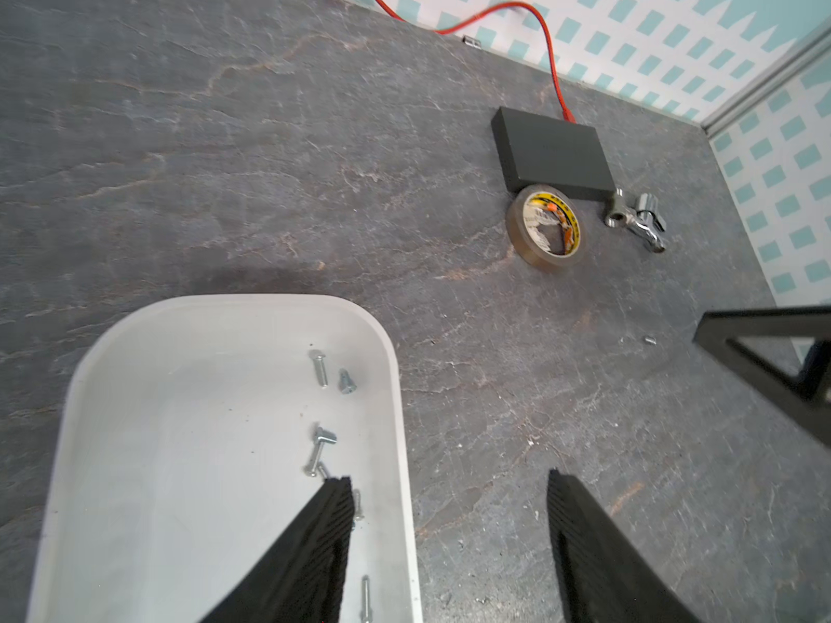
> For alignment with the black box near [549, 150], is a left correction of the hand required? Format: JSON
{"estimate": false}
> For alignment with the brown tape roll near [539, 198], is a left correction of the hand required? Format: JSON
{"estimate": false}
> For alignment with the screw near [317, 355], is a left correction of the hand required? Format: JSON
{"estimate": true}
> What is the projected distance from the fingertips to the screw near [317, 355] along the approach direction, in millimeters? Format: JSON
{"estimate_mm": 161}
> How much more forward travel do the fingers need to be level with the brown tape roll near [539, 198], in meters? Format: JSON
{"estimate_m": 0.358}
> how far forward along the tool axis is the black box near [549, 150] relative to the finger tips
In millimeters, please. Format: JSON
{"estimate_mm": 402}
